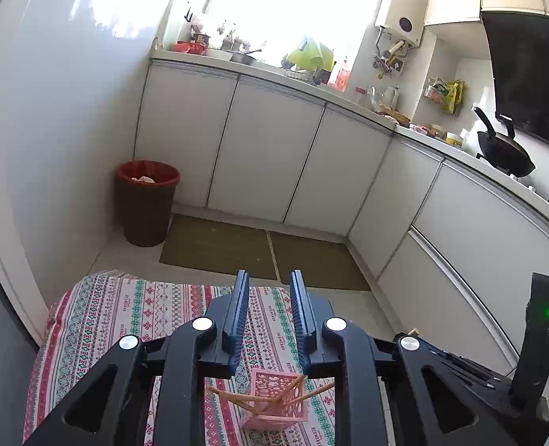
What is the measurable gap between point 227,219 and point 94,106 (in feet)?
2.788

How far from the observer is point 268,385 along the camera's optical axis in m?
0.289

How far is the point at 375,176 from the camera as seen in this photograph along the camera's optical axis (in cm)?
120.4

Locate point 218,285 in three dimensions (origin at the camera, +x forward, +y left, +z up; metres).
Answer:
(0.888, 0.212, -0.236)

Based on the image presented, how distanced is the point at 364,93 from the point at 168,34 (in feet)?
4.166

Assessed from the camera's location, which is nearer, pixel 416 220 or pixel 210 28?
pixel 416 220

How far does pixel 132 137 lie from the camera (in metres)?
0.896

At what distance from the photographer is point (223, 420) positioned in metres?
0.280

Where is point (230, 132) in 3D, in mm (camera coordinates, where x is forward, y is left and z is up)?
(994, 190, 390)

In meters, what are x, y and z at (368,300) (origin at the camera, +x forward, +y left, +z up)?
(1.064, -0.452, -0.373)

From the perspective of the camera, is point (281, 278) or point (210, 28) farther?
point (210, 28)

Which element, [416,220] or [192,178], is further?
[192,178]

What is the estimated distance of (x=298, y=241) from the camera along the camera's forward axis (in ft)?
4.357

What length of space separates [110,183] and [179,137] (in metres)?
0.363

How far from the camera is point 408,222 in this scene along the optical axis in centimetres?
93.4

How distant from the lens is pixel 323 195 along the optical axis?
1.226 metres

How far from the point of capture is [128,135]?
0.834 metres

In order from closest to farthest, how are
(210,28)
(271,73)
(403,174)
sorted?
(271,73)
(403,174)
(210,28)

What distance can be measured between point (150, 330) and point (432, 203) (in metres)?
0.996

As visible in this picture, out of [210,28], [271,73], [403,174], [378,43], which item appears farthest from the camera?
[378,43]

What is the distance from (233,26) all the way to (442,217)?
1.569m

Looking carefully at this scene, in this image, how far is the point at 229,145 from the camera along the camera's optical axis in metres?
1.022

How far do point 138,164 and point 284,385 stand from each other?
97.9cm
